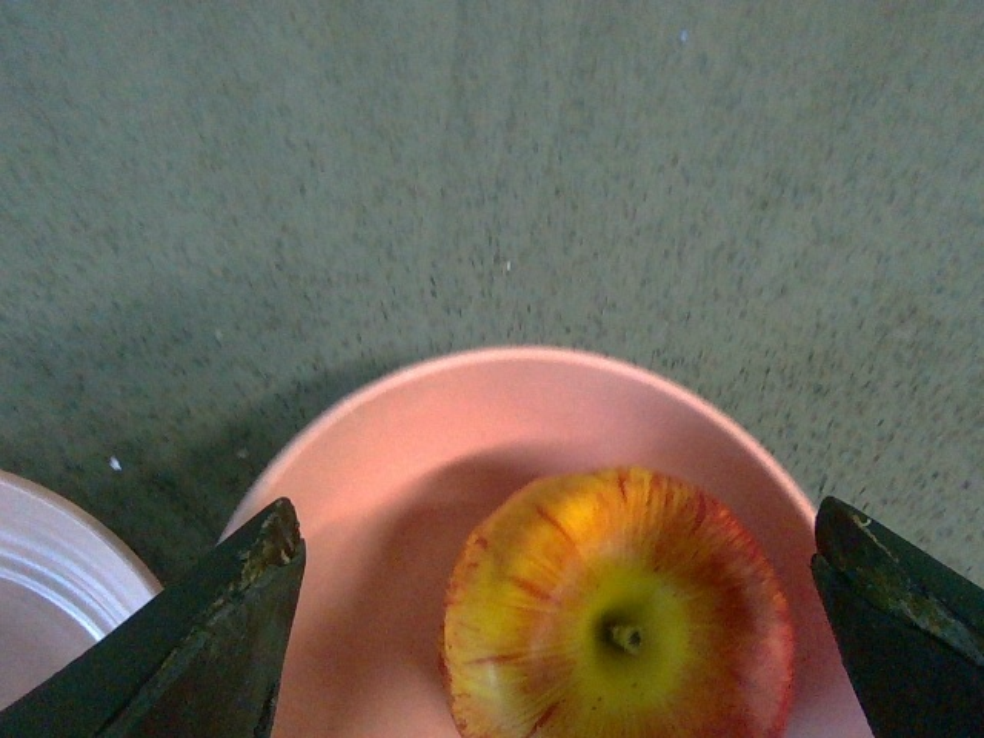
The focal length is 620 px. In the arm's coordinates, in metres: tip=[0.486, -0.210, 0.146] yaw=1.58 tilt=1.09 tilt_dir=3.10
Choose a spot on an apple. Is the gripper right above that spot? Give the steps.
Apple: at (618, 608)
Spot straight below the gripper: (526, 538)
Error right in the image ≈ 0.017 m
Error up in the image ≈ -0.012 m
Image right, in the arm's axes = (cos(yaw), sin(yaw)) = (cos(1.58), sin(1.58)) = (-0.009, 1.000)
Image up, in the arm's axes = (-sin(yaw), cos(yaw)) = (-1.000, -0.009)
Move = error right × image right + error up × image up = 0.017 × (-0.009, 1.000) + (-0.012) × (-1.000, -0.009) = (0.012, 0.017) m
New position = tip + move = (0.486, -0.210) + (0.012, 0.017) = (0.498, -0.193) m
Length of the move = √(0.012² + 0.017²) = 0.021 m
Lined up (within 0.02 m)? 0.021 ≥ 0.02, so no
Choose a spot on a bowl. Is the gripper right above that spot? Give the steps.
Bowl: at (386, 478)
Spot straight below the gripper: (526, 538)
Error right in the image ≈ -0.029 m
Error up in the image ≈ 0.022 m
Image right, in the arm's axes = (cos(yaw), sin(yaw)) = (cos(1.58), sin(1.58)) = (-0.009, 1.000)
Image up, in the arm's axes = (-sin(yaw), cos(yaw)) = (-1.000, -0.009)
Move = error right × image right + error up × image up = -0.029 × (-0.009, 1.000) + 0.022 × (-1.000, -0.009) = (-0.022, -0.029) m
New position = tip + move = (0.486, -0.210) + (-0.022, -0.029) = (0.464, -0.239) m
Length of the move = √((-0.022)² + (-0.029)²) = 0.036 m
Lined up (within 0.02 m)? 0.036 ≥ 0.02, so no
